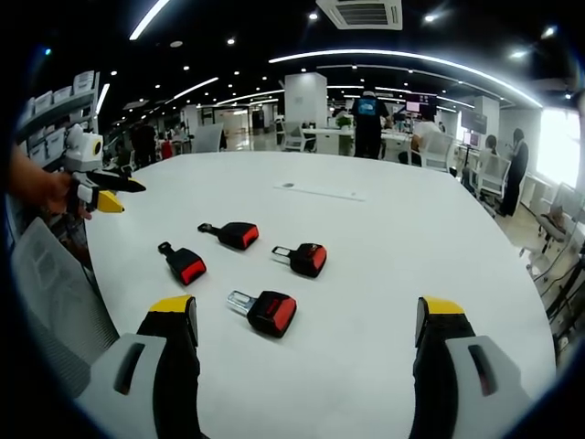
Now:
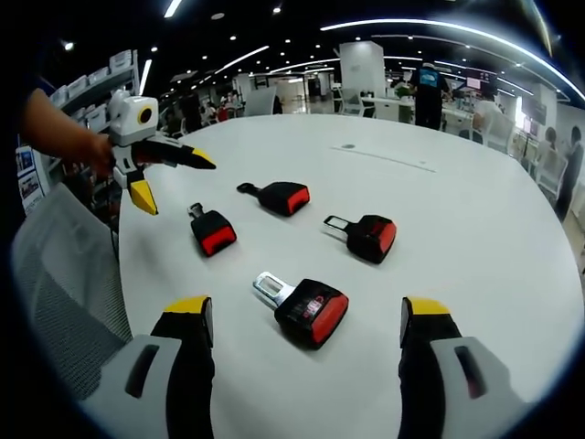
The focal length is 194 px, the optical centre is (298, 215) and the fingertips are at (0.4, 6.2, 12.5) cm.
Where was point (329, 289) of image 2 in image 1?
[281, 295]
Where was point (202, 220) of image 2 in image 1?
[175, 257]
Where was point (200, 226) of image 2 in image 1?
[175, 261]
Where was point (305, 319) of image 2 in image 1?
[268, 315]
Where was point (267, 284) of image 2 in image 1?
[237, 300]
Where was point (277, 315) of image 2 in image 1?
[248, 317]
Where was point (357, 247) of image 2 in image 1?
[298, 267]
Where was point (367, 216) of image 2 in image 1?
[304, 244]
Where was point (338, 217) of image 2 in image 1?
[282, 247]
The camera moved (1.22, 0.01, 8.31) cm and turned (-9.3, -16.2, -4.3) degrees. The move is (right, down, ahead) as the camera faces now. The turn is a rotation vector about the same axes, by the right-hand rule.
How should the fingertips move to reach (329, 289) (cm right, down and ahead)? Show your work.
Same point in image 1: (281, 295)
Lens distortion: too large to triangulate
Depth by eye ≈ 14.9 cm
Right of the camera ≈ 2.5 cm
Down from the camera ≈ 6.0 cm
From the fingertips = (right, down, depth) - fingertips = (2.5, 6.0, 14.9) - (0.4, 6.2, 12.5) = (2.1, -0.2, 2.4) cm
If I closed now, would that point be between the fingertips? no
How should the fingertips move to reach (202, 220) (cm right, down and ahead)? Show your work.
Same point in image 1: (175, 257)
Lens distortion: too large to triangulate
Depth by eye ≈ 25.7 cm
Right of the camera ≈ -13.9 cm
Down from the camera ≈ 0.8 cm
From the fingertips = (right, down, depth) - fingertips = (-13.9, 0.8, 25.7) - (0.4, 6.2, 12.5) = (-14.3, -5.4, 13.2) cm
If I closed now, would that point be between the fingertips? no
